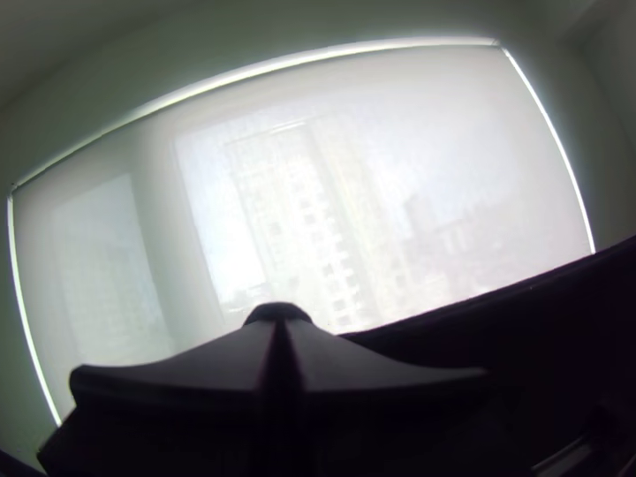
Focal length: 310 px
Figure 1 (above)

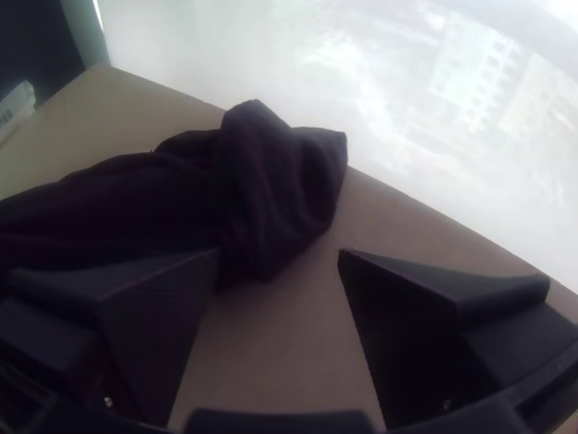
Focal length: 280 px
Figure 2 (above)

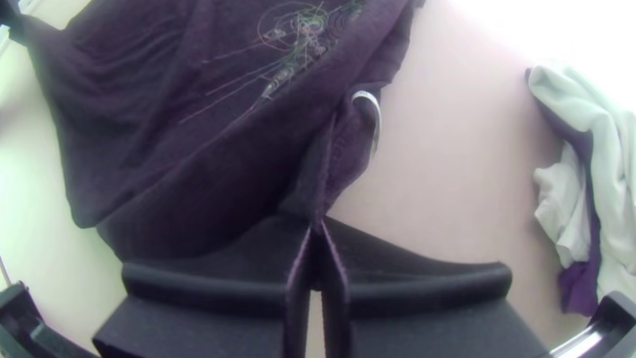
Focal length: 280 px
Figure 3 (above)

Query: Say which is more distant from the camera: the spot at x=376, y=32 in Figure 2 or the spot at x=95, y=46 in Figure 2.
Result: The spot at x=95, y=46 in Figure 2 is deeper.
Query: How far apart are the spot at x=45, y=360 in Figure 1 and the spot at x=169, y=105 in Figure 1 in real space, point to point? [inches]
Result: Straight line: 35.2 inches.
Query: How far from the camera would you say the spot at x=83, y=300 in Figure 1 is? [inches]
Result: The spot at x=83, y=300 in Figure 1 sits about 25.6 inches away.
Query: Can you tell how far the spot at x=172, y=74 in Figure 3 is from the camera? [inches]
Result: 8.9 inches, roughly.
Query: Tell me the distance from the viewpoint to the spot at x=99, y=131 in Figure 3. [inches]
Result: Depth: 8.4 inches.
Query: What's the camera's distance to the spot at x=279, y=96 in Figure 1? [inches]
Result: Approximately 30.5 inches.
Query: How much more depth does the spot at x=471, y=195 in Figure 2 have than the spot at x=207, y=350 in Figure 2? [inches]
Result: by 6.2 inches
